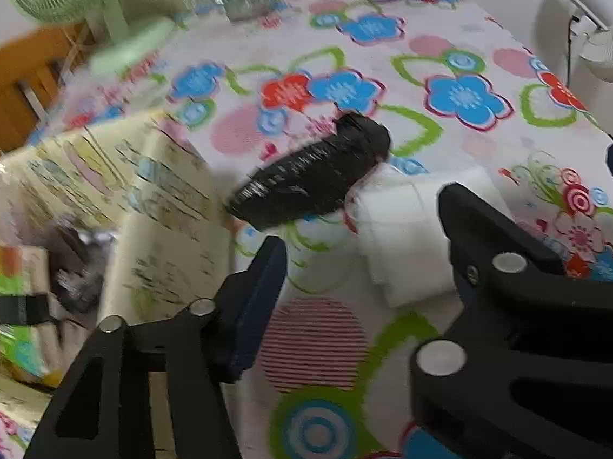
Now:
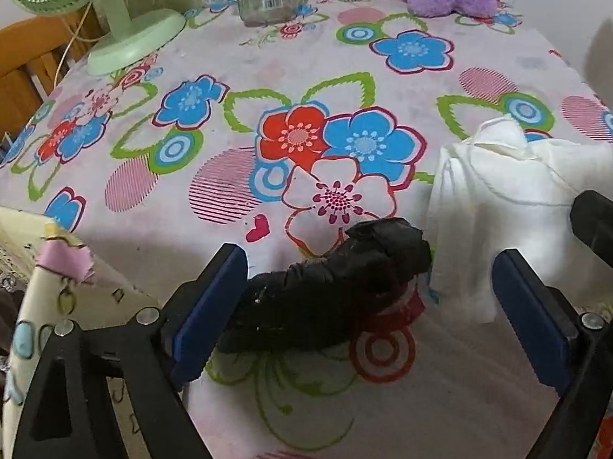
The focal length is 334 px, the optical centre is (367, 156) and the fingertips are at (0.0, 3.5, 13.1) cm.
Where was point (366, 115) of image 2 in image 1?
[339, 74]
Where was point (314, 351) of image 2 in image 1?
[318, 219]
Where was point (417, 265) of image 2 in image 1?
[380, 142]
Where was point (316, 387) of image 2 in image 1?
[322, 245]
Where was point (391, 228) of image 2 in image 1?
[366, 121]
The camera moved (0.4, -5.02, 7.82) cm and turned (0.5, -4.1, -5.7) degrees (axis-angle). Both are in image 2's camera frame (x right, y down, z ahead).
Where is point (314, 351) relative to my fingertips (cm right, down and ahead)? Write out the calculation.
In image 1: (318, 219)
Lens distortion: too large to triangulate
Depth ≈ 13.4 cm
Right of the camera ≈ -2.4 cm
Down from the camera ≈ 9.0 cm
Offset = (right, down, depth) - fingertips = (-2.4, 9.0, 13.4) - (0.0, 3.5, 13.1) = (-2.4, 5.5, 0.3) cm
Between the fingers? no
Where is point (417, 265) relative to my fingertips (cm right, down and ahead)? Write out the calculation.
In image 1: (380, 142)
Lens distortion: small
With the camera's turn undone = (380, 142) rotated by (-0.5, 4.1, 5.7) degrees = (405, 147)
Shift in y = 147 - 265 = -118 px
Pixels from centre = 147 - 156 = -9 px
Depth = (focal length · move down - pixels from centre · move ahead) / shift = (334 · (-5.02) - (-9) · 7.82) / (-118) = (-1676.68 - (-70.38)) / (-118) = -1606.3 / (-118) = 13.6 cm
Right of the camera ≈ 2.1 cm
Down from the camera ≈ 4.7 cm
Offset = (right, down, depth) - fingertips = (2.1, 4.7, 13.6) - (0.0, 3.5, 13.1) = (2.1, 1.2, 0.5) cm
Between the fingers? maybe
